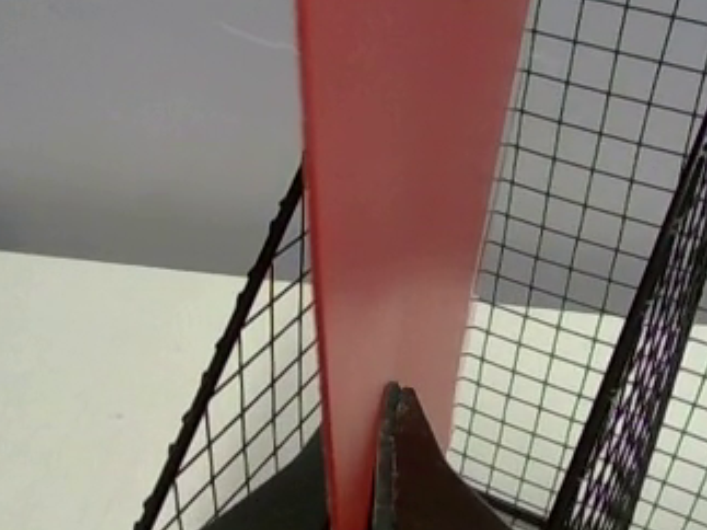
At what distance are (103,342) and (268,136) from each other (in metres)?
0.161

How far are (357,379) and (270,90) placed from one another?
44.6cm

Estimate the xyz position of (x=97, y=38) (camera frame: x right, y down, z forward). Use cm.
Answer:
(-15.1, -13.4, 52.8)

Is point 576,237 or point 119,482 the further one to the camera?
point 576,237

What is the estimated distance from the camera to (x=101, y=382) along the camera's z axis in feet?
1.496

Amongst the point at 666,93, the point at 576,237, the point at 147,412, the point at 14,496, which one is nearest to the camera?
the point at 14,496

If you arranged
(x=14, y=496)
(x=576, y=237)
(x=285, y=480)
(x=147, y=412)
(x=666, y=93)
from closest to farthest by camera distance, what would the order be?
1. (x=285, y=480)
2. (x=14, y=496)
3. (x=147, y=412)
4. (x=666, y=93)
5. (x=576, y=237)

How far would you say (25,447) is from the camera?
0.414m

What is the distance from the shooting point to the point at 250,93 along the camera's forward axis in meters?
0.532

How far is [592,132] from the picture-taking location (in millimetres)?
517

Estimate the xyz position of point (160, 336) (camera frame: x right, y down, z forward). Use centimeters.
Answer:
(-10.8, 4.0, 49.1)

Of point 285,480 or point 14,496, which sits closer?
point 285,480

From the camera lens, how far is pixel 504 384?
46.3cm

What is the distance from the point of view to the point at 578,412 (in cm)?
44.7

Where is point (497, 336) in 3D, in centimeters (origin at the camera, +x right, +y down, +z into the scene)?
(8.2, 4.0, 48.1)

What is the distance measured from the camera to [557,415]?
1.435ft

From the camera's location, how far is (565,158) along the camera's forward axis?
0.525 meters

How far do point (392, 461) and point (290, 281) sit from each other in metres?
0.463

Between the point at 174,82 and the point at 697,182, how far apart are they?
1.298 ft

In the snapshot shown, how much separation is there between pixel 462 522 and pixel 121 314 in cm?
44.6

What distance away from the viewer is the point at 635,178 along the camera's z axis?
0.524m

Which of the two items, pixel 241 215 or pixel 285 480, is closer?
pixel 285 480

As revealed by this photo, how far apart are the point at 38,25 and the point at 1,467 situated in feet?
0.878
